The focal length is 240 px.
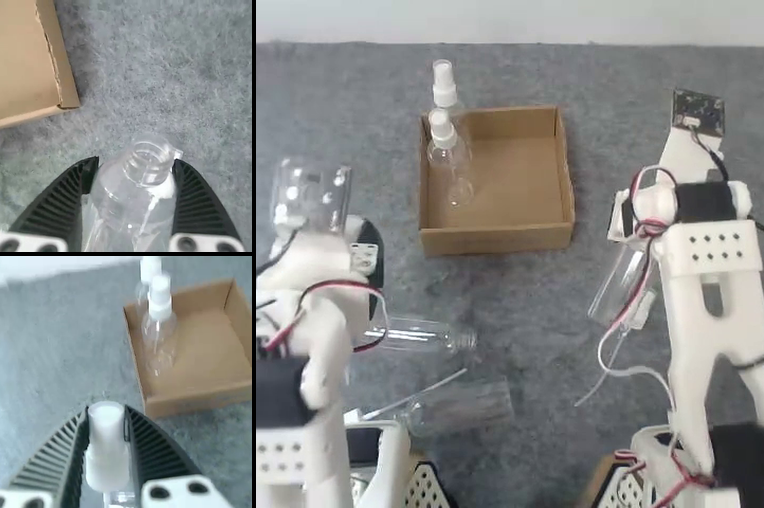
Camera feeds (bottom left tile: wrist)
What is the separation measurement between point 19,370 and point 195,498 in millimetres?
346

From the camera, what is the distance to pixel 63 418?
314 mm

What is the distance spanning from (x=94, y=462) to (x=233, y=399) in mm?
211

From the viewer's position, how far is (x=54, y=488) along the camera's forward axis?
0.079 meters

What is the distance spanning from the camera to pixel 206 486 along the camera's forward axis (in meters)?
0.076

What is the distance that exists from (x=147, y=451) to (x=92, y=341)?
29.5 centimetres

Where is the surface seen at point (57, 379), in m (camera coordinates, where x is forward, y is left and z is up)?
(0.344, 0.101, 0.003)

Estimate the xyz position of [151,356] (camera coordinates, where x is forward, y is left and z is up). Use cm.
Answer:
(31.6, -3.5, 3.4)

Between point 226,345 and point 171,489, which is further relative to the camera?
point 226,345

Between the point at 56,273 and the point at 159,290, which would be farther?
the point at 56,273

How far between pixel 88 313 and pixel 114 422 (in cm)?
31.4

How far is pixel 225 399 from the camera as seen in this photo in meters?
0.281

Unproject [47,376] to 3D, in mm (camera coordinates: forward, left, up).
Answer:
(348, 117, 7)

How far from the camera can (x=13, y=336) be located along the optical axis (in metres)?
0.393

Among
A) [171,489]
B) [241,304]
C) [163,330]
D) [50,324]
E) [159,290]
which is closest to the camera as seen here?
[171,489]

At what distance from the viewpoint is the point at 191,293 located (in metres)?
0.333

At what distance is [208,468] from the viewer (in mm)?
269

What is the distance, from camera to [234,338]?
345mm

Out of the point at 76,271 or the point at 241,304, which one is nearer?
the point at 241,304

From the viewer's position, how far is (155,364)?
1.086 feet

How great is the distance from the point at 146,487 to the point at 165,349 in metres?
0.240

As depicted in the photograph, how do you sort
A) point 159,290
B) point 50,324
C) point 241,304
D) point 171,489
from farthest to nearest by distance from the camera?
point 50,324 → point 241,304 → point 159,290 → point 171,489

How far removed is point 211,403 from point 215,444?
0.048 metres
